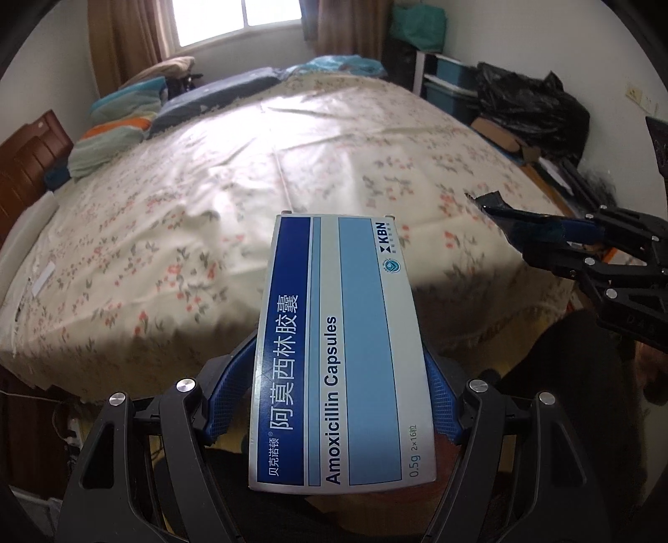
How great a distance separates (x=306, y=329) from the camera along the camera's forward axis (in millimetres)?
97

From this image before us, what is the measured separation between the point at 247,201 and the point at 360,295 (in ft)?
1.13

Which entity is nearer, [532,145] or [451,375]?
[451,375]

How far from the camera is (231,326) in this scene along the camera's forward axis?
274 mm

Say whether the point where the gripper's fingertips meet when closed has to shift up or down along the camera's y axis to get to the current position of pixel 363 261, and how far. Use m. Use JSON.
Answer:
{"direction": "up", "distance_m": 0.040}

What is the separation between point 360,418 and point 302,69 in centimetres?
117.7

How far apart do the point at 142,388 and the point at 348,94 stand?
104.7cm

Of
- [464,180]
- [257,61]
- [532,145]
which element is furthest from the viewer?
[257,61]

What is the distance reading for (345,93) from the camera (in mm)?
765

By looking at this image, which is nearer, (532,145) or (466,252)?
(466,252)

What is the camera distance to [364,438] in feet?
0.24

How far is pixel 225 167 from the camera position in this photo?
483 mm

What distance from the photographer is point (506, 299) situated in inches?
14.45

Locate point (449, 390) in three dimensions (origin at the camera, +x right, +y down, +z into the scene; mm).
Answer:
(39, 39, 72)

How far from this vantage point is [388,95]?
2.490ft

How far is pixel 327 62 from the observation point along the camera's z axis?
0.95 m

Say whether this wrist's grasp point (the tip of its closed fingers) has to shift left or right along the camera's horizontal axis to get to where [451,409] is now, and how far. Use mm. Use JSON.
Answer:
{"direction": "right", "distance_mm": 38}

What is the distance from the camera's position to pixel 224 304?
0.913 feet

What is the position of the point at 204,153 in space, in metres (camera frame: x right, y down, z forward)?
(-0.329, -0.309, 0.558)

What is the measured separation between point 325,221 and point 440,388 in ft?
0.32

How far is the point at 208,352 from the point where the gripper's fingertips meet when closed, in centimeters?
24.4

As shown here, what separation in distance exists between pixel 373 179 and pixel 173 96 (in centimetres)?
151.6

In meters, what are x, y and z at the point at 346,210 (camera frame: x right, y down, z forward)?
(0.021, -0.088, 0.357)

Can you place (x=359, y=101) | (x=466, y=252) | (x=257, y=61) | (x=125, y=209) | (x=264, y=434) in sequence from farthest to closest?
(x=257, y=61) > (x=359, y=101) > (x=125, y=209) > (x=466, y=252) > (x=264, y=434)

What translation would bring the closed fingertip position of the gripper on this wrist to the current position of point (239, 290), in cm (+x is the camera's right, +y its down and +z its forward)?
(-10.7, -1.3, 15.6)

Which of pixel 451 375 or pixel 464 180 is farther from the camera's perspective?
pixel 464 180

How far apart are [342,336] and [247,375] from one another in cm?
4.1
